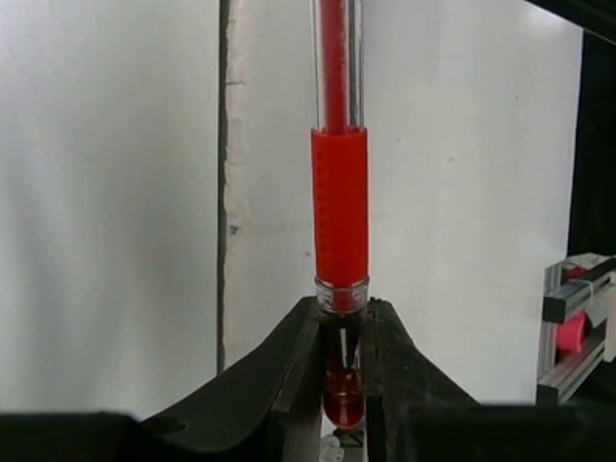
I want the one farther from the camera, the spot at pixel (41, 358) or the spot at pixel (223, 189).
Probably the spot at pixel (223, 189).
Looking at this photo, is the spot at pixel (425, 262) farther from the camera than the spot at pixel (294, 199)?
yes
Please determine whether the spot at pixel (324, 243) is closer to the camera than the spot at pixel (444, 301).
yes
depth of the spot at pixel (448, 238)
Give it in millimeters.
475 millimetres, roughly.
how far the spot at pixel (444, 301) from the spot at pixel (324, 243)
Give it in millimeters.
About 379 millimetres, straight-line.
